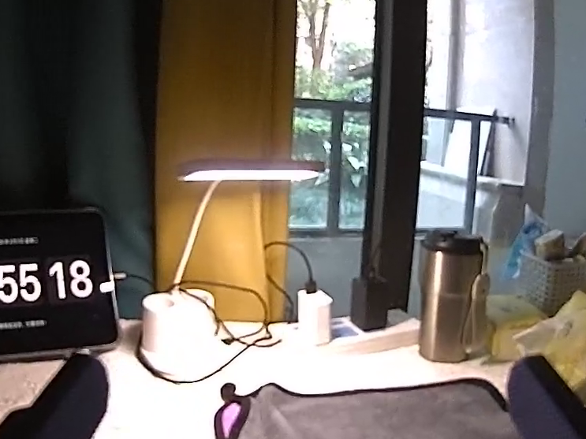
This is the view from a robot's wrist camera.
Before the grasp: does the steel tumbler at (449, 297) fit within a 11 centimeters grip aperture?
Options: No | Yes
=> Yes
Please compare the steel tumbler at (449, 297) and the purple tag at (229, 417) and say which is nearer to the camera.
Options: the purple tag | the steel tumbler
=> the purple tag
Now find how far the purple tag at (229, 417) is from the steel tumbler at (449, 297).
Options: 14 centimeters | 30 centimeters | 3 centimeters | 7 centimeters
=> 30 centimeters
Please estimate how far the lit desk lamp at (176, 336) lies from the clock tablet at (18, 282).
Options: 39 centimeters | 21 centimeters
=> 21 centimeters
